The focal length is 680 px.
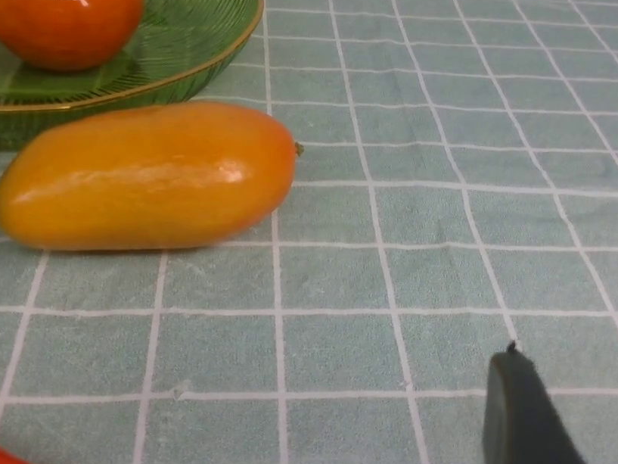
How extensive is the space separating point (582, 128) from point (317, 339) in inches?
8.81

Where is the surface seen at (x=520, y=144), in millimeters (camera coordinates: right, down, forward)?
(117, -48, 376)

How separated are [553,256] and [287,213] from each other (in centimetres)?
12.4

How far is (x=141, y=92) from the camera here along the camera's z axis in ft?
1.064

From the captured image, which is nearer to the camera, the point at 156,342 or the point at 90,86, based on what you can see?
the point at 156,342

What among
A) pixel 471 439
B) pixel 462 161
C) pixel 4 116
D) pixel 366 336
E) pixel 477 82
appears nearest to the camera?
pixel 471 439

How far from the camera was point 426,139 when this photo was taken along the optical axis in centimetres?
37.4

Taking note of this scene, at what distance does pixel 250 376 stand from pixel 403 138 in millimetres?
175

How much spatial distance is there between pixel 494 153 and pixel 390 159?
5.8 cm

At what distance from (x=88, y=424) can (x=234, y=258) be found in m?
0.092

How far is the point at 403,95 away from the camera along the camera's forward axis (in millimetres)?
405

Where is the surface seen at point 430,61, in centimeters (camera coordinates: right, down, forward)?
(7.7, -10.9, 43.8)

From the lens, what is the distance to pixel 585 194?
0.346 meters

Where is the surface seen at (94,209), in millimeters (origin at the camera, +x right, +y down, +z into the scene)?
(-80, -8, 259)

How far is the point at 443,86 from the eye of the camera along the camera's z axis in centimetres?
41.6

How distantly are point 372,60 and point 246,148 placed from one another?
7.59 inches

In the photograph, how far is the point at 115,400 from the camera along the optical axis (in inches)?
9.49

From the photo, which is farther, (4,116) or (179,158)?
(4,116)

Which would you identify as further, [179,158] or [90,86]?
[90,86]

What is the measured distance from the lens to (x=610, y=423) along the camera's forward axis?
0.248m

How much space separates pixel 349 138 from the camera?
0.369 meters

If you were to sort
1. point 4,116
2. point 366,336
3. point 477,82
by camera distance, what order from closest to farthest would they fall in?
point 366,336
point 4,116
point 477,82

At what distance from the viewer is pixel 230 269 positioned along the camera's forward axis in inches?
11.47
